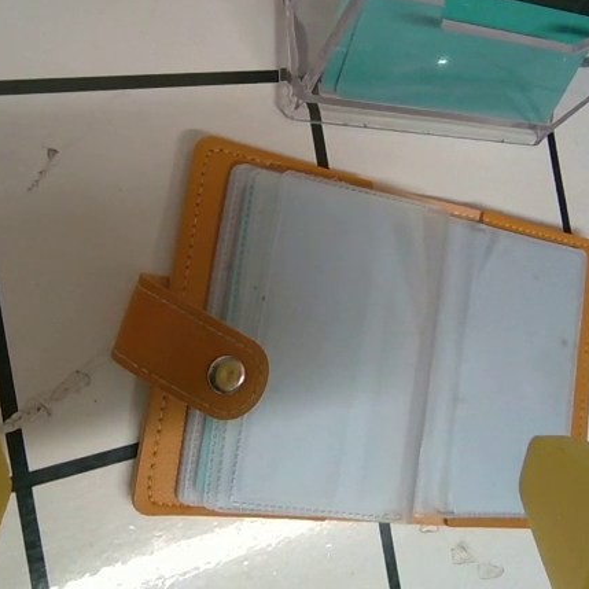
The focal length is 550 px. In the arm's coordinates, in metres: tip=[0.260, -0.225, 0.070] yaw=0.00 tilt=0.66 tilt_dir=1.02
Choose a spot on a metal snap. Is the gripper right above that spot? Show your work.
Metal snap: at (225, 372)
Going straight down, the gripper lands at: (197, 417)
Gap right in the image ≈ 0.006 m
Gap up in the image ≈ 0.011 m
Image right, in the arm's axes = (cos(yaw), sin(yaw)) = (cos(0.00), sin(0.00)) = (1.000, 0.000)
Image up, in the arm's axes = (-sin(yaw), cos(yaw)) = (0.000, 1.000)
Move = gap right × image right + gap up × image up = 0.006 × (1.000, 0.000) + 0.011 × (0.000, 1.000) = (0.006, 0.011) m
Goal = tip + move = (0.260, -0.225) + (0.006, 0.011) = (0.266, -0.214) m
Length of the move = √(0.006² + 0.011²) = 0.013 m
Lined up (within 0.02 m)? 0.013 < 0.02, so yes
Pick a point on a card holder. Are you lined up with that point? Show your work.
Card holder: at (370, 343)
Going straight down, the gripper lands at: (197, 417)
Gap right in the image ≈ 0.054 m
Gap up in the image ≈ 0.017 m
Image right, in the arm's axes = (cos(yaw), sin(yaw)) = (cos(0.00), sin(0.00)) = (1.000, 0.000)
Image up, in the arm's axes = (-sin(yaw), cos(yaw)) = (0.000, 1.000)
Move = gap right × image right + gap up × image up = 0.054 × (1.000, 0.000) + 0.017 × (0.000, 1.000) = (0.054, 0.017) m
Goal = tip + move = (0.260, -0.225) + (0.054, 0.017) = (0.314, -0.208) m
Length of the move = √(0.054² + 0.017²) = 0.057 m
Lined up (within 0.02 m)? 0.057 ≥ 0.02, so no
